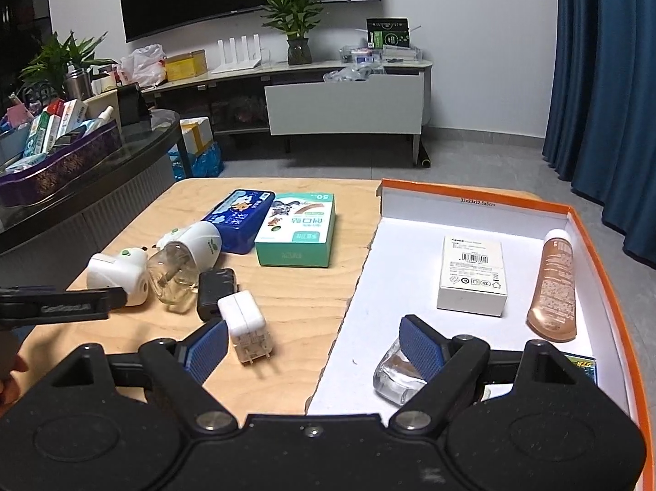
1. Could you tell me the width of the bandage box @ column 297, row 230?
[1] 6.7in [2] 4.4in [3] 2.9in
[3] 2.9in
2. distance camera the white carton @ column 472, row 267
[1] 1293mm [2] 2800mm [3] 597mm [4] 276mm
[4] 276mm
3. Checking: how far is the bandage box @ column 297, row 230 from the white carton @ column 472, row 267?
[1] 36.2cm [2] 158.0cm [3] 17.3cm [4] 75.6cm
[3] 17.3cm
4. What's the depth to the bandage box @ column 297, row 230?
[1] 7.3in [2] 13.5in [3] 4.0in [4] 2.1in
[2] 13.5in
